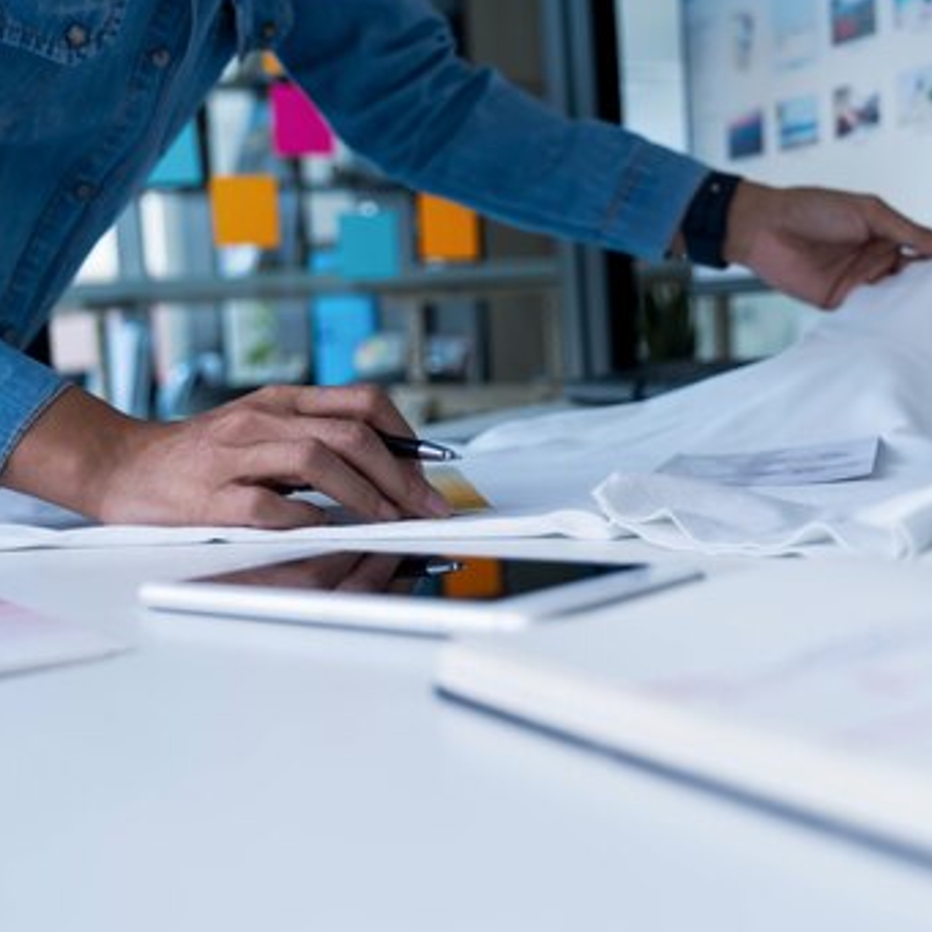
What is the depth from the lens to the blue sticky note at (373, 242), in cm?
324.8
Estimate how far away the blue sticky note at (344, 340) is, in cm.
450.4
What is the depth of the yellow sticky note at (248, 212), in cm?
338.5
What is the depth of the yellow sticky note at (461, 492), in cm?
81.6
